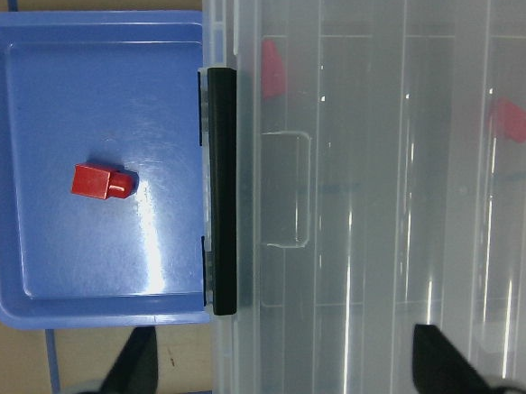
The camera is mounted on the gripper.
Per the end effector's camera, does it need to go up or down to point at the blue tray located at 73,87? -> In the gripper's camera frame, the direction toward the blue tray located at 73,87 is up.
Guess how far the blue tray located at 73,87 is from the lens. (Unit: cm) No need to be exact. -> The camera sees the blue tray located at 73,87 at a depth of 45 centimeters.
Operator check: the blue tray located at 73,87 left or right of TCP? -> Relative to the end effector, the blue tray located at 73,87 falls on the left.
